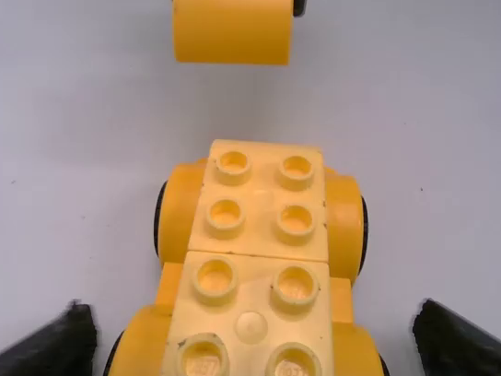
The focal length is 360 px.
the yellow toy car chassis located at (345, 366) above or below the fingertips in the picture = below
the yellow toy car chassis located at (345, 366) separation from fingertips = 29 millimetres
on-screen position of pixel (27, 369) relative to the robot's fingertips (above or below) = below
